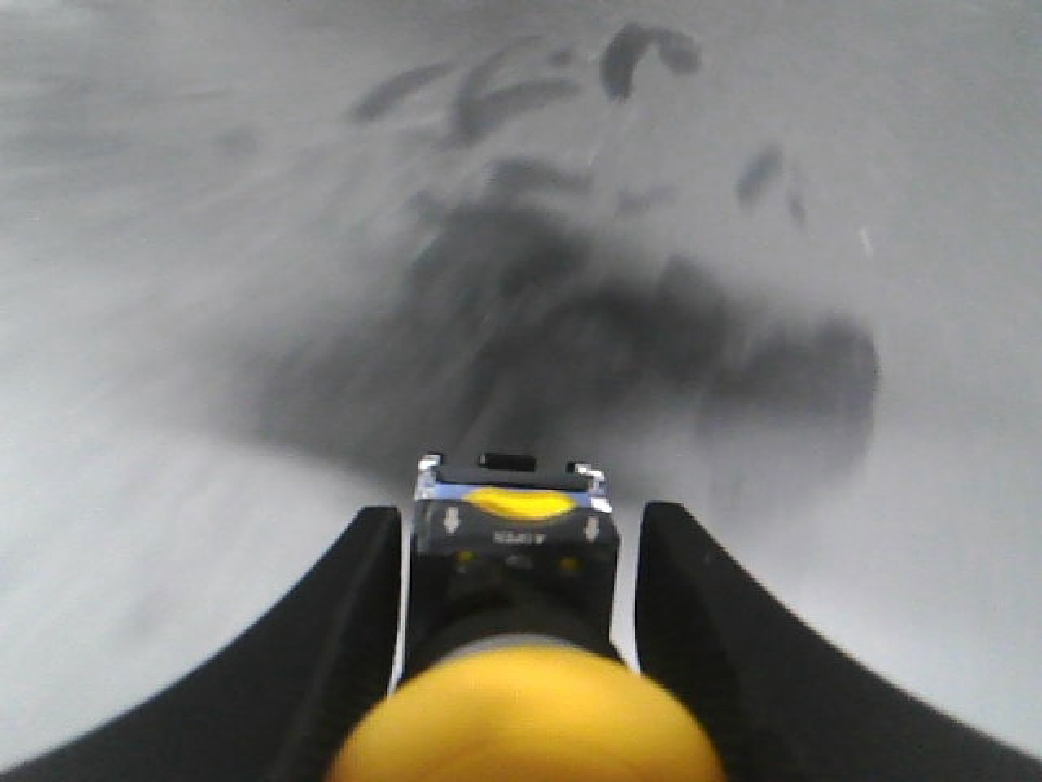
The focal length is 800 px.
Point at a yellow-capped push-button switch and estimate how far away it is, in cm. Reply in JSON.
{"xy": [523, 505], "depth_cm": 11.4}
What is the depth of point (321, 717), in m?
0.072
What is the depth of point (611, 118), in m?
0.191
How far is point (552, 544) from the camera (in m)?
0.106
